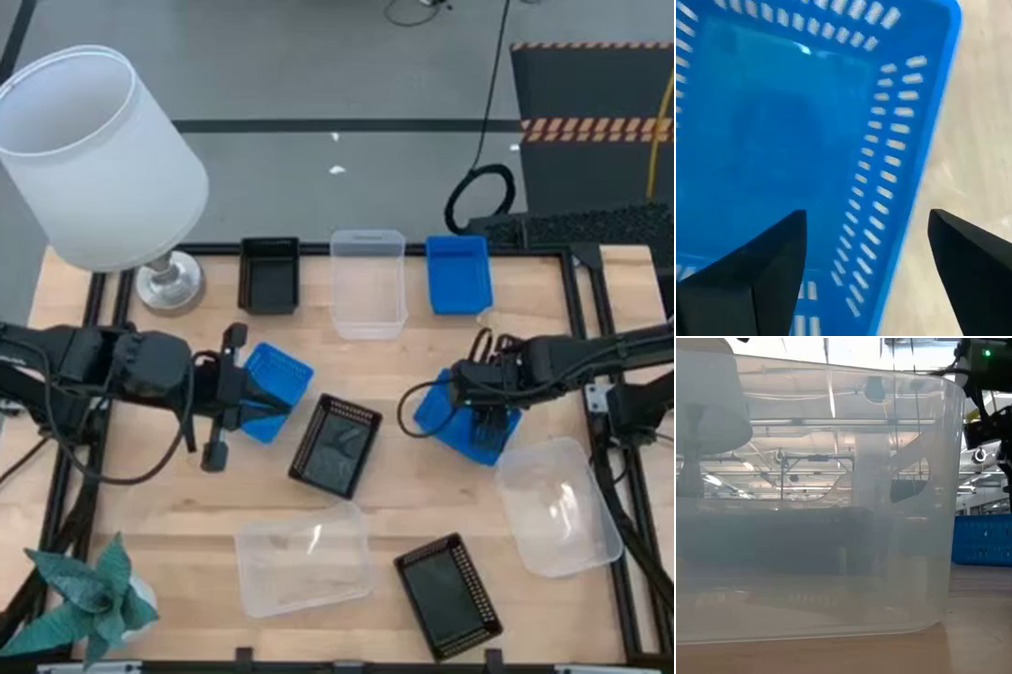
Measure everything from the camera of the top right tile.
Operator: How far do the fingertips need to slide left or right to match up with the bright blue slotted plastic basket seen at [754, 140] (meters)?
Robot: 0.053 m to the left
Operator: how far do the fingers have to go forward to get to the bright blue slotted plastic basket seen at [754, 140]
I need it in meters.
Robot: 0.050 m
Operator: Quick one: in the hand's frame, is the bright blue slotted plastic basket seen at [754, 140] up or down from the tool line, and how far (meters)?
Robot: 0.016 m up
